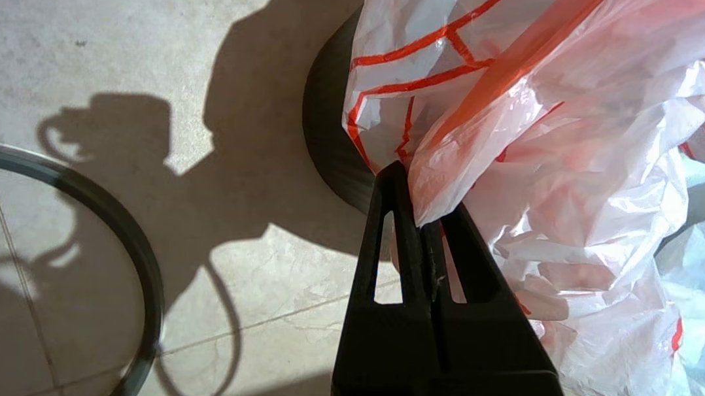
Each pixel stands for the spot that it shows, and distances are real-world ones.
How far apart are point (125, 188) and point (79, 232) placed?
0.05 meters

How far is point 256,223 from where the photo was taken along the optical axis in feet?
1.27

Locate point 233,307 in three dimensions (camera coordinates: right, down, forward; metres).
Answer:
(-0.107, 0.098, 0.388)

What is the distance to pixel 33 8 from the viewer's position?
1.048ft

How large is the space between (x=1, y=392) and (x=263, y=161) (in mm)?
271

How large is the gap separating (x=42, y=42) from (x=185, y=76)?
99mm

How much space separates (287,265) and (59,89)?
22.9 centimetres

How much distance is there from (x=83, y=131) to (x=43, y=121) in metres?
0.03

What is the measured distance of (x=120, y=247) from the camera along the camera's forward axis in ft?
1.16

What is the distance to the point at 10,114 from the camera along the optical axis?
1.063 ft

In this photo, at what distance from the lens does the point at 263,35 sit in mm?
370

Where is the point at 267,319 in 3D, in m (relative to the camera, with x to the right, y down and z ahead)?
(-0.080, 0.113, 0.400)

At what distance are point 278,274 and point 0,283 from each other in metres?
0.21

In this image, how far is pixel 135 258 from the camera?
0.35 m

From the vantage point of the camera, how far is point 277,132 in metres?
0.38

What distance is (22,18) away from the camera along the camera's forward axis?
31.8 centimetres

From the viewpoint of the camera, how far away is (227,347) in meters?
0.39

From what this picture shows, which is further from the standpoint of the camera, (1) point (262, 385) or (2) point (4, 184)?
(1) point (262, 385)

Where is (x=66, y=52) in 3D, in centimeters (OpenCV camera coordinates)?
(-21.7, -11.1, 32.8)
